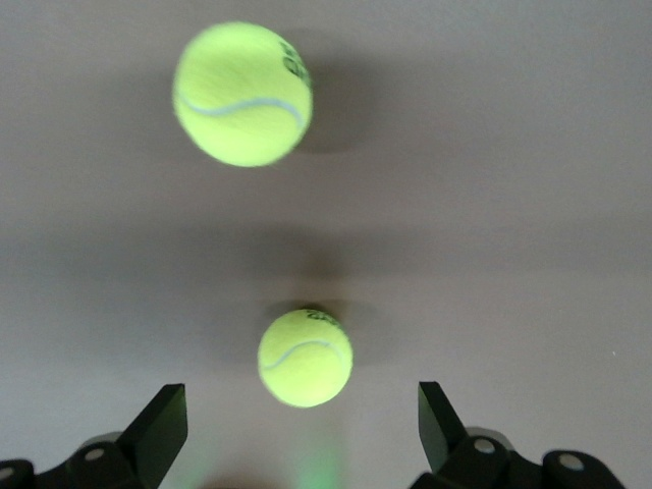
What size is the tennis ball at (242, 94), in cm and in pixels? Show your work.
Physical size ≈ 6.6 cm
Opposite edges: (179, 59), (306, 129)
Size in the image = √((306 − 179)² + (129 − 59)²) = 145 px
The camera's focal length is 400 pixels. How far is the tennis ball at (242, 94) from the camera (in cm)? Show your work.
Distance from the camera = focal length × physical size / size in the image = 400 × 6.6 / 145 = 18.2 cm
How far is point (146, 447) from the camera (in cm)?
11.7
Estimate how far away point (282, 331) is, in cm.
26.6
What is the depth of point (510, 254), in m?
0.264
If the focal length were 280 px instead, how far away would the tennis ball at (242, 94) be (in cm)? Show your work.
Distance from the camera = focal length × physical size / size in the image = 280 × 6.6 / 145 = 12.7 cm
